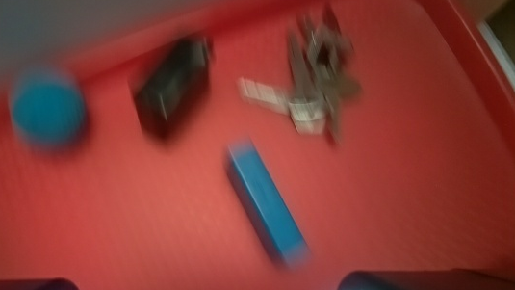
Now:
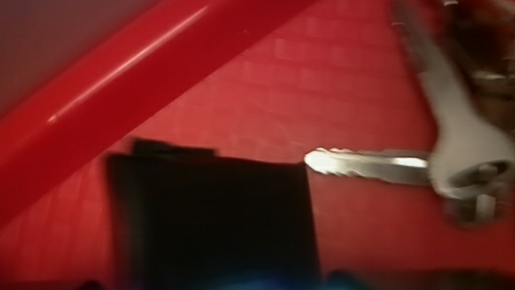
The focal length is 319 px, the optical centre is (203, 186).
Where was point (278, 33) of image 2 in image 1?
[236, 36]
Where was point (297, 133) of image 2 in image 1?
[234, 79]
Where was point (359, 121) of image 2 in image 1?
[262, 80]
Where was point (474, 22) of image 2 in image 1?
[321, 46]
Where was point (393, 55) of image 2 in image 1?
[283, 56]
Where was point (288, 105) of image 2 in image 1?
[233, 67]
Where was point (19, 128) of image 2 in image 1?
[116, 48]
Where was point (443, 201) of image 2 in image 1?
[291, 119]
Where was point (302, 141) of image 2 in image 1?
[236, 83]
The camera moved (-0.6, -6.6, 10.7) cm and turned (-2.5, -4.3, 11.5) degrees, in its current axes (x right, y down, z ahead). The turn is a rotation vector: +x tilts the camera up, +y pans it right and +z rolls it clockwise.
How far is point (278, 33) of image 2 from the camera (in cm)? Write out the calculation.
Same point in image 1: (236, 36)
Lens distortion: small
Corrected for the turn = (236, 36) rotated by (2.5, 4.3, -11.5) degrees = (228, 11)
Parallax in x = 228 − 278 = -50 px
Pixels from centre = 228 − 203 = 25 px
Depth = (focal length × move right − pixels from centre × move ahead) ÷ parallax = (319 × (-0.6) − 25 × 10.7) ÷ (-50) = (-191.4 − 267.5) ÷ (-50) = -458.9 ÷ (-50) = 9.2 cm
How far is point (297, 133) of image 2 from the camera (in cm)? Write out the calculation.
Same point in image 1: (234, 79)
Lens distortion: small
Corrected for the turn = (234, 79) rotated by (2.5, 4.3, -11.5) degrees = (235, 56)
Parallax in y = 56 − 133 = -77 px
Pixels from centre = 56 − 186 = -130 px
Depth = (focal length × move down − pixels from centre × move ahead) ÷ parallax = (319 × (-6.6) − (-130) × 10.7) ÷ (-77) = (-2105.4 − (-1391)) ÷ (-77) = -714.4 ÷ (-77) = 9.3 cm
